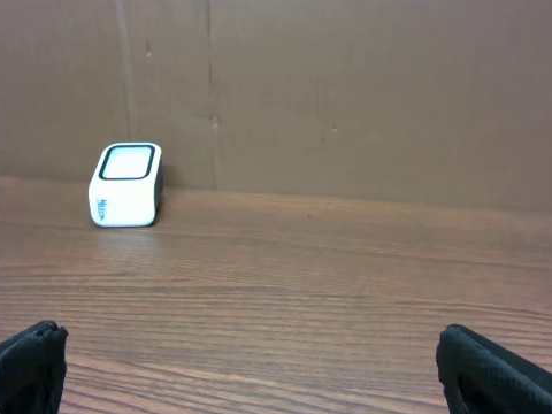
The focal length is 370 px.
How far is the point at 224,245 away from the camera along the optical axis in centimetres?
48.2

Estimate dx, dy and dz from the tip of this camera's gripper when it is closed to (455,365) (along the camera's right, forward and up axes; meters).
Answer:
(0.047, -0.006, -0.003)

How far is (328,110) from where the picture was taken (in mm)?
578

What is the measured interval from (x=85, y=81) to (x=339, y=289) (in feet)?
1.72

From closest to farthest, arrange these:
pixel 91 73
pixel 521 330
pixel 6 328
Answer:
pixel 6 328, pixel 521 330, pixel 91 73

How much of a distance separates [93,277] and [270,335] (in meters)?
0.22

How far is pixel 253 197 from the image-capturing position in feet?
2.05

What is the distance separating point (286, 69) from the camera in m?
0.56

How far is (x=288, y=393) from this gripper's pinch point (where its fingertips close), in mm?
225

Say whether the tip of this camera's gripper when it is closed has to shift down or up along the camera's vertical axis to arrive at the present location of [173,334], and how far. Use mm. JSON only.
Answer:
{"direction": "down", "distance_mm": 83}

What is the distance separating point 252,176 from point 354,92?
21.2cm

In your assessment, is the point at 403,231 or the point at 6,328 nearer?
the point at 6,328

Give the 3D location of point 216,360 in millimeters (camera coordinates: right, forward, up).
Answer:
(-51, 316, -131)

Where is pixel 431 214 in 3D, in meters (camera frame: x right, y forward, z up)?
(0.239, 0.584, -0.011)

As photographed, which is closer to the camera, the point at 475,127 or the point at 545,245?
the point at 545,245

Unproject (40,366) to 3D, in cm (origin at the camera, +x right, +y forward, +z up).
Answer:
(-5.3, 8.1, -3.6)

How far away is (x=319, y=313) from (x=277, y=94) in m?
0.35

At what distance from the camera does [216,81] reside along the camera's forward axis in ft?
1.89

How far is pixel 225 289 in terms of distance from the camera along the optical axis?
0.40 metres

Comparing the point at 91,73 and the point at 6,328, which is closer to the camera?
the point at 6,328

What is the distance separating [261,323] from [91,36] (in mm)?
516

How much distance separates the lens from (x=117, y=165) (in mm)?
531

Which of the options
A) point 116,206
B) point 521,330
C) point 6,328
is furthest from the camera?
point 116,206

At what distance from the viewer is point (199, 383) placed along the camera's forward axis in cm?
29.4

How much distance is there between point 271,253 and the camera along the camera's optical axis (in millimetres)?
468

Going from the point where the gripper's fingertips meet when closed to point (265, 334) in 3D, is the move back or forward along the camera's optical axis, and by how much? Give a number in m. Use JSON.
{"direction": "forward", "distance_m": 0.251}

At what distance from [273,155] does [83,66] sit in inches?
13.50
